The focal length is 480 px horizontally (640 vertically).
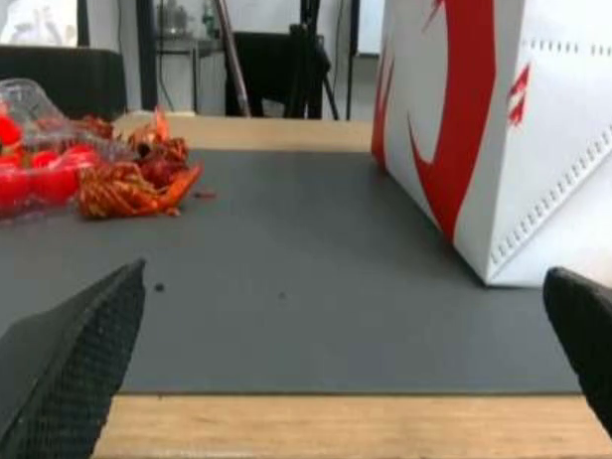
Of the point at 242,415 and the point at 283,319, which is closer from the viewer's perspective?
the point at 242,415

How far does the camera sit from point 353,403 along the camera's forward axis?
182 mm

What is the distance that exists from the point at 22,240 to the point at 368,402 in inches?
9.34

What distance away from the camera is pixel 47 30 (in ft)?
2.290

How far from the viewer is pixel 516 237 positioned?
9.83 inches

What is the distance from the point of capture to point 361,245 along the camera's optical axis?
12.60 inches

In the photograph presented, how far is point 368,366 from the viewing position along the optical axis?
20.3 centimetres

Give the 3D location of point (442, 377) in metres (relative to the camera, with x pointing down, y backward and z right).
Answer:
(0.045, -0.198, 0.056)

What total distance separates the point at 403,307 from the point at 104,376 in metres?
0.177

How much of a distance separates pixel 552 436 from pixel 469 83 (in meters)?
0.157

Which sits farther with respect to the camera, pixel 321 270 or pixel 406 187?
pixel 406 187

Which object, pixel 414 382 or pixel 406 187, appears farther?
pixel 406 187

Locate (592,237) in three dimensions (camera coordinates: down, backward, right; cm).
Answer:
(0.3, -24.9, 14.7)

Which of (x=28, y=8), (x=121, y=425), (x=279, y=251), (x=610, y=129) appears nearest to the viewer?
(x=121, y=425)

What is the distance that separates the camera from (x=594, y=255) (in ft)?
0.831

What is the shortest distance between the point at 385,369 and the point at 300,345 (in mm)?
39

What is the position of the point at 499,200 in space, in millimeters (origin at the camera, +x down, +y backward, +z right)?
(-11, -245, 97)

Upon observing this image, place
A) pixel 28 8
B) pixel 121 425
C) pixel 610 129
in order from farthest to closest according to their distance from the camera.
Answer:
pixel 28 8
pixel 610 129
pixel 121 425

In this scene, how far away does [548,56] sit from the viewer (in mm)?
225

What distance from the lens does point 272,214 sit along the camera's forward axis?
0.369 m

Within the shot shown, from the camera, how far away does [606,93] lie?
0.229 meters

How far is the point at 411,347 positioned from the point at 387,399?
1.47 inches

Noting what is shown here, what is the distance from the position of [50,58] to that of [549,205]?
0.646m
